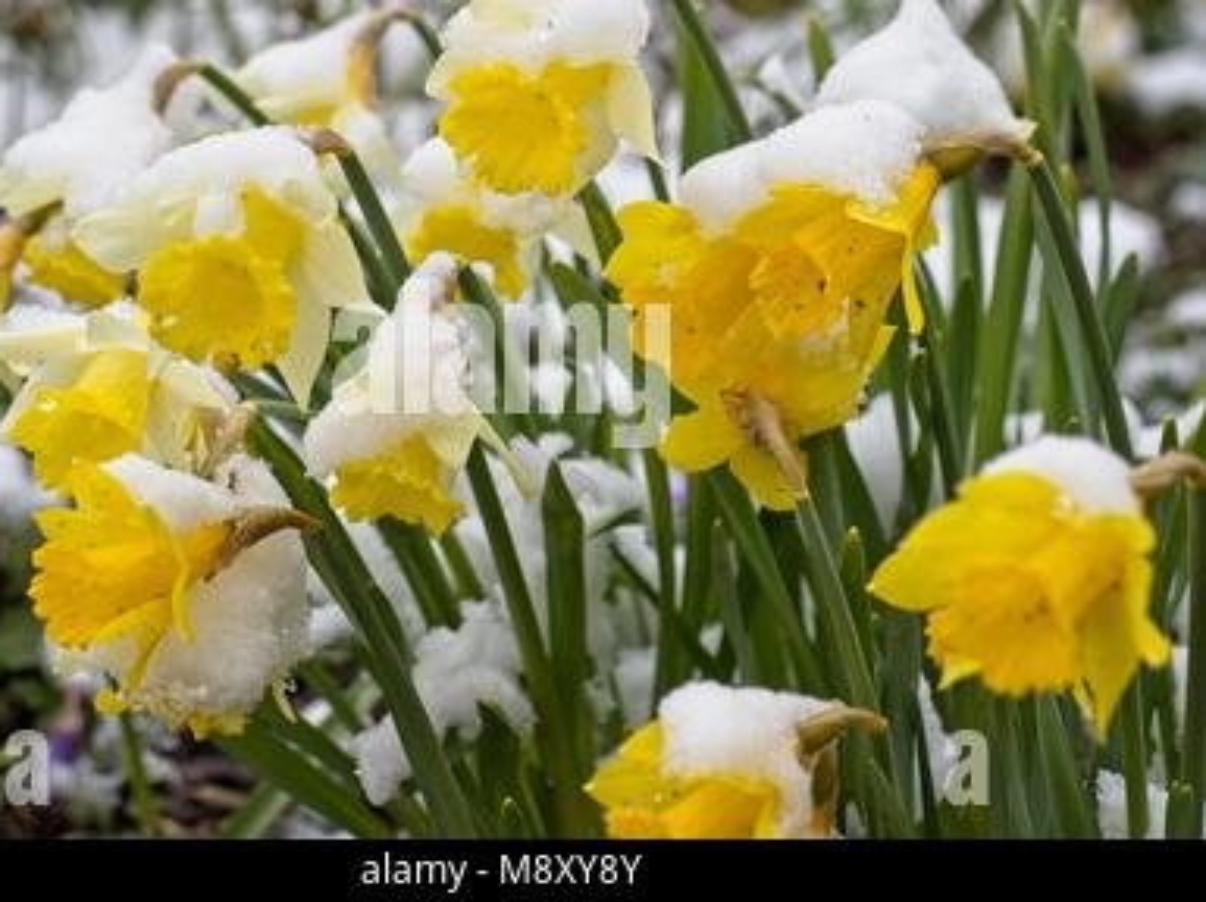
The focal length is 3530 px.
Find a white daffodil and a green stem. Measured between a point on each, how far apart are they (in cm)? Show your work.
White daffodil: pixel (233, 252), depth: about 91.7 cm
Green stem: pixel (534, 656), depth: about 103.9 cm
Difference in the image plane: about 13.9 cm
Depth difference = 103.9 - 91.7 = 12.2 cm
Total distance = sqrt(difference in the image plane^2 + depth difference^2) = sqrt(13.9^2 + 12.2^2) = 18.5 cm
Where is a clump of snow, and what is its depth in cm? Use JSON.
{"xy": [220, 602], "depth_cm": 87.1}
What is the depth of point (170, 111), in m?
1.083
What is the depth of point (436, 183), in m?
1.019
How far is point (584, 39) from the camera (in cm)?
92.0
